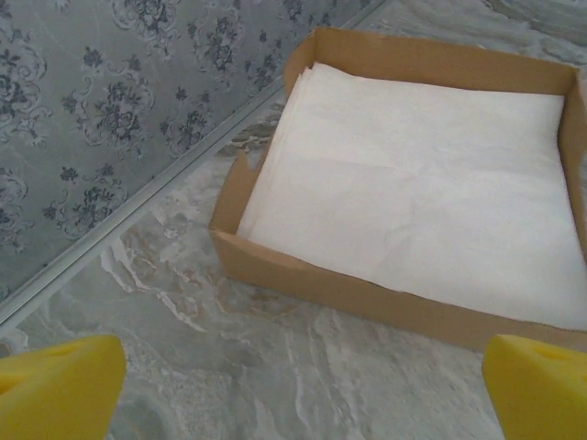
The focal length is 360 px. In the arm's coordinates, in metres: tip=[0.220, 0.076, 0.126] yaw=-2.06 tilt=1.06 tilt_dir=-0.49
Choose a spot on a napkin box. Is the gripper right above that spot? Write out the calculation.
Napkin box: pixel (413, 183)
Going straight down, the gripper lands at: (304, 415)
Error right in the image ≈ 0.077 m
Error up in the image ≈ 0.139 m
Image right, in the arm's axes = (cos(yaw), sin(yaw)) = (cos(-2.06), sin(-2.06)) = (-0.470, -0.883)
Image up, in the arm's axes = (-sin(yaw), cos(yaw)) = (0.883, -0.470)
Move = error right · image right + error up · image up = 0.077 · (-0.470, -0.883) + 0.139 · (0.883, -0.470) = (0.087, -0.133) m
New position = tip + move = (0.220, 0.076) + (0.087, -0.133) = (0.307, -0.057) m
Length of the move = √(0.087² + (-0.133)²) = 0.159 m
Lined up (within 0.02 m)? 0.159 ≥ 0.02, so no
